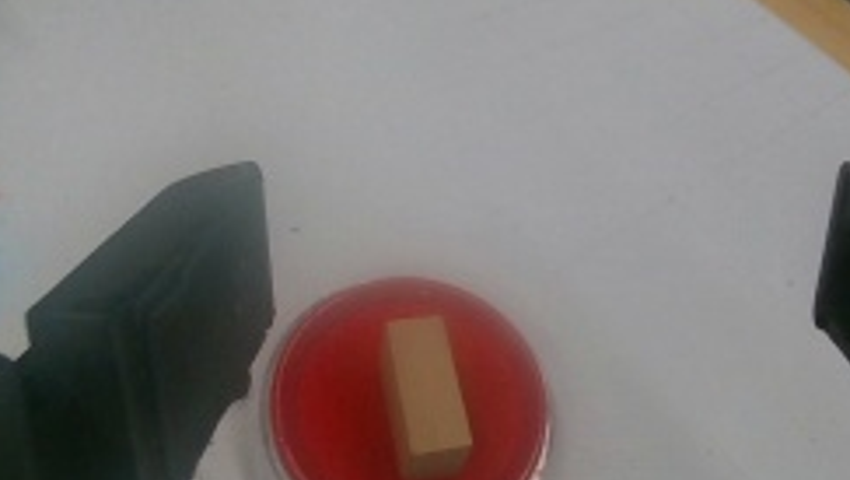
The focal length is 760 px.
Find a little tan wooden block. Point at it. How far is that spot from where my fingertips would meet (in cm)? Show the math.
Where the fingertips would meet: at (545, 229), depth: about 11.2 cm
Little tan wooden block: at (425, 397), depth: about 18.4 cm
Forward = object depth - fingertip depth = 18.4 - 11.2 = 7.2 cm
Right of the fingertips: about -2.3 cm
Down from the fingertips: about 4.5 cm
Straight-line distance = sqrt(forward^2 + right^2 + down^2) = sqrt(7.2^2 + (-2.3)^2 + 4.5^2) = 8.8 cm
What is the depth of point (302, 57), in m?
0.303
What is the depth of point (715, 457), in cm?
23.1
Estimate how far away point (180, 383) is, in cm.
7.1
